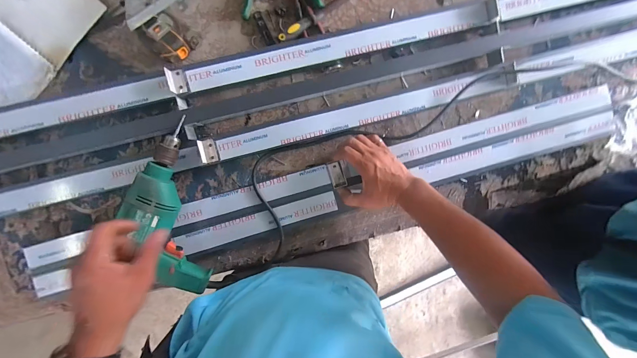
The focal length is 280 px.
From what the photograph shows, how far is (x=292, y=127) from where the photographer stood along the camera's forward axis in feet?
1.668

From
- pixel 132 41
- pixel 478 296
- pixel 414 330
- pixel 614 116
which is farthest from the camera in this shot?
pixel 414 330

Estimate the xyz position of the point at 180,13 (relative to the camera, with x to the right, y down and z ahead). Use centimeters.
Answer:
(-25.5, -30.7, 51.4)

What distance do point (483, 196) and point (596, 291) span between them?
0.221m

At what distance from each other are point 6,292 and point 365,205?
0.695m

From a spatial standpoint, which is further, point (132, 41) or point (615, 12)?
point (615, 12)

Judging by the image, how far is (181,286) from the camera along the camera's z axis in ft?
1.576

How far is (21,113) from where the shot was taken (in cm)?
45.9

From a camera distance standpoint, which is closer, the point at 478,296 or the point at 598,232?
the point at 478,296

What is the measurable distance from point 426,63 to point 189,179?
1.694 ft

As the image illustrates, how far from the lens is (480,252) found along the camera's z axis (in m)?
0.364

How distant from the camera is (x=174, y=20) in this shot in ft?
1.538

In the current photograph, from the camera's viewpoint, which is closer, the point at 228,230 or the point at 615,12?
the point at 228,230

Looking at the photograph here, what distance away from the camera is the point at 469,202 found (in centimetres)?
57.1

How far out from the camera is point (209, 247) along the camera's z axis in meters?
0.512

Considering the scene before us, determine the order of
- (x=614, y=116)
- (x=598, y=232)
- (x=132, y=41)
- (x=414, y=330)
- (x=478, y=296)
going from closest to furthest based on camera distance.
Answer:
1. (x=478, y=296)
2. (x=598, y=232)
3. (x=132, y=41)
4. (x=614, y=116)
5. (x=414, y=330)

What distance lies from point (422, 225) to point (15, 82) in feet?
2.429

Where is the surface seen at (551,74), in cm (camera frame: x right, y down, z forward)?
(46.5, -20.9, 55.4)

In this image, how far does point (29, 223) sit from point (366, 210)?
0.633 meters

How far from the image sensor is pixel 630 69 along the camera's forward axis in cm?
59.1

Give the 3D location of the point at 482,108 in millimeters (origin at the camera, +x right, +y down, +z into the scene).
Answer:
(336, -143, 566)

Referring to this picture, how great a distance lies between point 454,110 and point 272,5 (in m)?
0.413

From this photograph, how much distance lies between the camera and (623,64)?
1.921 ft
